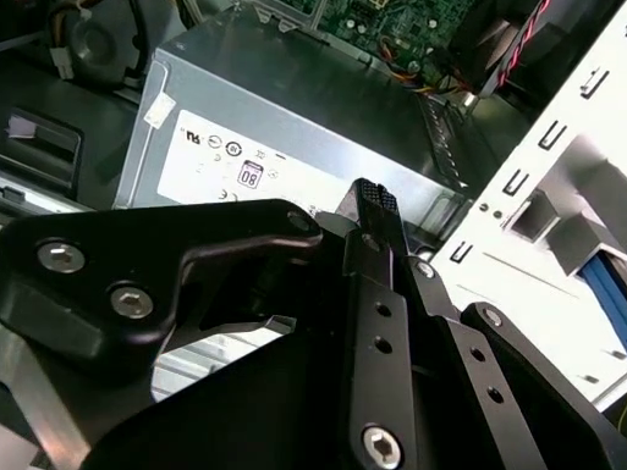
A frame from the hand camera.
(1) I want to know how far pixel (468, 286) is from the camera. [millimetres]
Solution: 428 mm
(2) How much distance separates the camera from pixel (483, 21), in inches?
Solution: 9 in
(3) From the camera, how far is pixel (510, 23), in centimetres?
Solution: 21 cm
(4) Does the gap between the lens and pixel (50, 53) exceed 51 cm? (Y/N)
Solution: N
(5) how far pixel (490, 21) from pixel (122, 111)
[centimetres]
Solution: 25 cm
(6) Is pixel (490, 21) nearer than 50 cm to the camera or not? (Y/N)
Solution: Y
